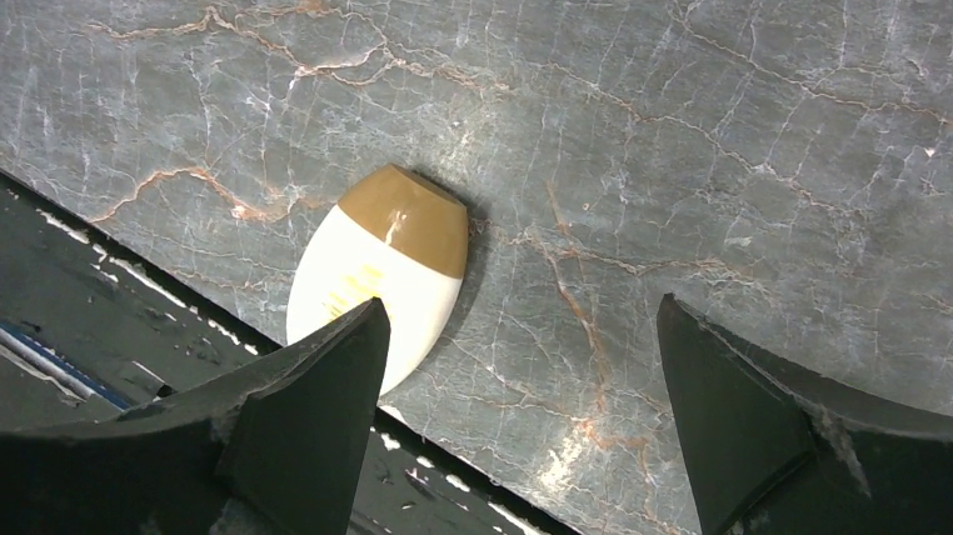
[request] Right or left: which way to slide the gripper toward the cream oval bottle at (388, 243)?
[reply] left
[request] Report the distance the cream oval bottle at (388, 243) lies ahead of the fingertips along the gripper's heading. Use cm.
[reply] 4.4 cm
